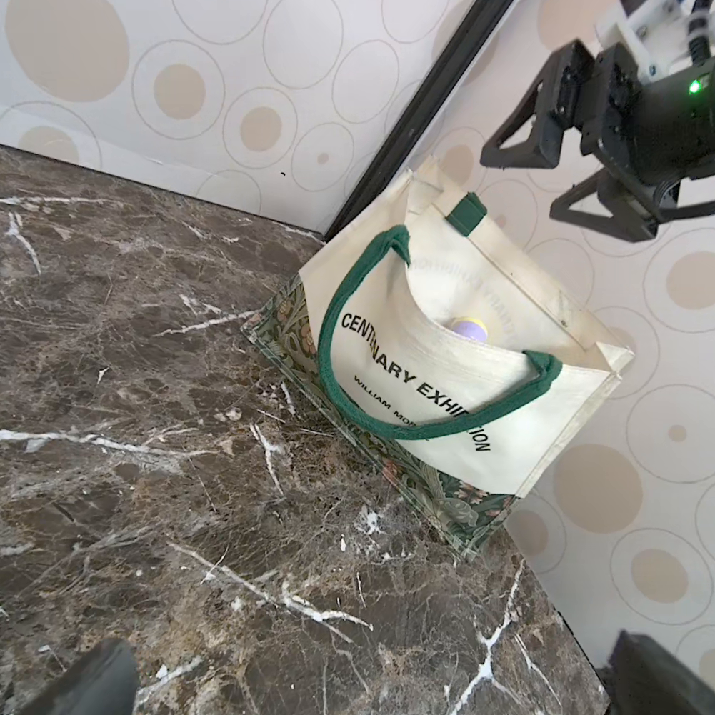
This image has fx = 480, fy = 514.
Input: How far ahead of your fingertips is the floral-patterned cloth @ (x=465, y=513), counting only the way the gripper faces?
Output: About 323 millimetres along the axis.
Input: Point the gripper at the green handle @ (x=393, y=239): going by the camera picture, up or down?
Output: Needs to go up.
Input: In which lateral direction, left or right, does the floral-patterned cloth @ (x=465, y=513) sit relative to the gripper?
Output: The answer is right.
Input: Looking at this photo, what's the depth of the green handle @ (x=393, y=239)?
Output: It's roughly 348 millimetres from the lens.
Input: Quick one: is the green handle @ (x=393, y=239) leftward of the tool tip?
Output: no
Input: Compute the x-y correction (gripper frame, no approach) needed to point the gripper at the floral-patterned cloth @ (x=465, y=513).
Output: Move the gripper 97 millimetres to the right and 236 millimetres down.
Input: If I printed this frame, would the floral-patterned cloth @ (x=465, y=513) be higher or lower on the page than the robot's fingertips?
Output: In the frame, the floral-patterned cloth @ (x=465, y=513) appears higher than the robot's fingertips.
